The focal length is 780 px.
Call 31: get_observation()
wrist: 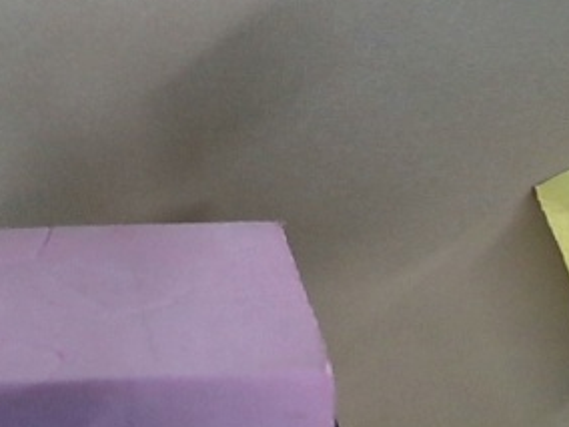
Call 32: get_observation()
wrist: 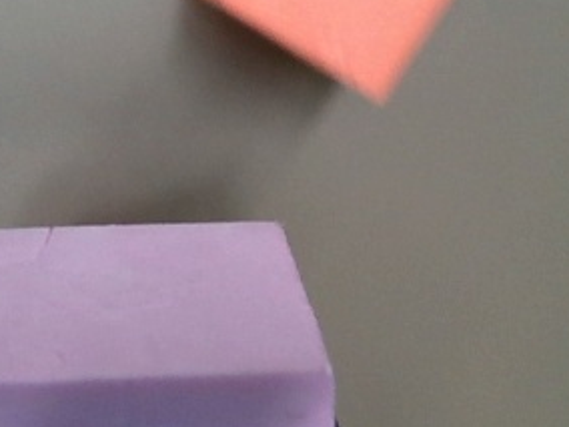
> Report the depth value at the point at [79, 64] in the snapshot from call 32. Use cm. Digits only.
26.8
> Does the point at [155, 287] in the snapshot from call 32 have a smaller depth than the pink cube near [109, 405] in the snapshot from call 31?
no
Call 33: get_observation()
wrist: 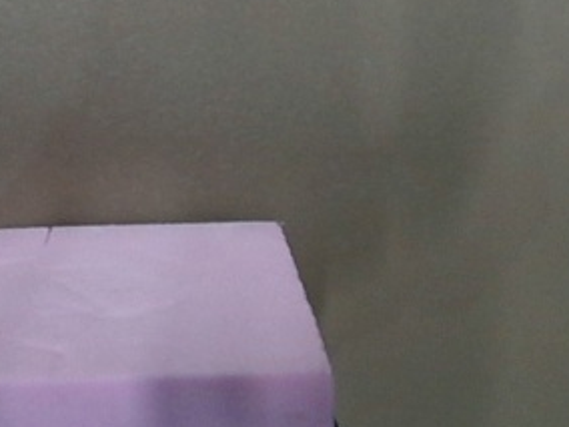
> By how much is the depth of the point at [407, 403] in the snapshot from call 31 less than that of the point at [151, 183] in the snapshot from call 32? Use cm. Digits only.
3.9
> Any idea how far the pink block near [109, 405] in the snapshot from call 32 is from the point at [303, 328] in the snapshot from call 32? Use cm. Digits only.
3.2
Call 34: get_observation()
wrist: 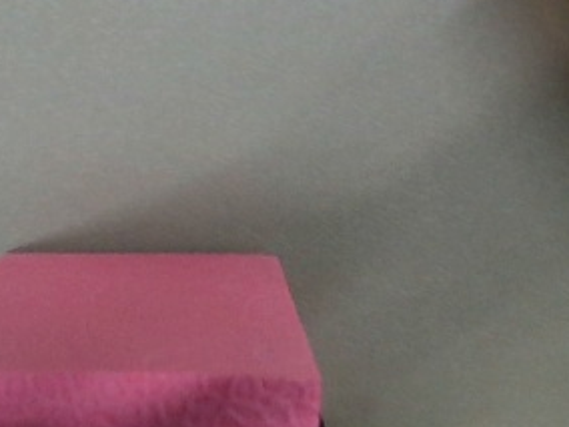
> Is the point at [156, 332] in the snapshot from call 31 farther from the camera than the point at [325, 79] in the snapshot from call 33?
no
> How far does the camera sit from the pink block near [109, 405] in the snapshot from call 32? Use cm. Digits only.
10.7
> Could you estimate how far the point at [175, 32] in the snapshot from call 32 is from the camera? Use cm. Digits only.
27.4
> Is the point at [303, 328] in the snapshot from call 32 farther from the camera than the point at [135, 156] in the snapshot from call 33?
no
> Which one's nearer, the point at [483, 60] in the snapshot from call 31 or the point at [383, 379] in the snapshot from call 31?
point at [483, 60] in the snapshot from call 31
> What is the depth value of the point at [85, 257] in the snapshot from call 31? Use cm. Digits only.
14.3
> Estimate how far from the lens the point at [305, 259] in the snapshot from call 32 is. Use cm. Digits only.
32.1
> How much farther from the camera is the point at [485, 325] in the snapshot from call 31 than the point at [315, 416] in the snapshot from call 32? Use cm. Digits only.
13.4
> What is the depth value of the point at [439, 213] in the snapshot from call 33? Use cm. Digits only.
19.0
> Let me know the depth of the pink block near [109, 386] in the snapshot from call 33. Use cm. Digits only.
10.5
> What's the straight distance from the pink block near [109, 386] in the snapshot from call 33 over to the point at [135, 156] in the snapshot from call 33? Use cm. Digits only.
6.6
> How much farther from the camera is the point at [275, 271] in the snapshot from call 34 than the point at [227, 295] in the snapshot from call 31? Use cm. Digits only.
3.2
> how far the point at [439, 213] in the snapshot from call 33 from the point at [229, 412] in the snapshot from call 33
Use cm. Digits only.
9.6
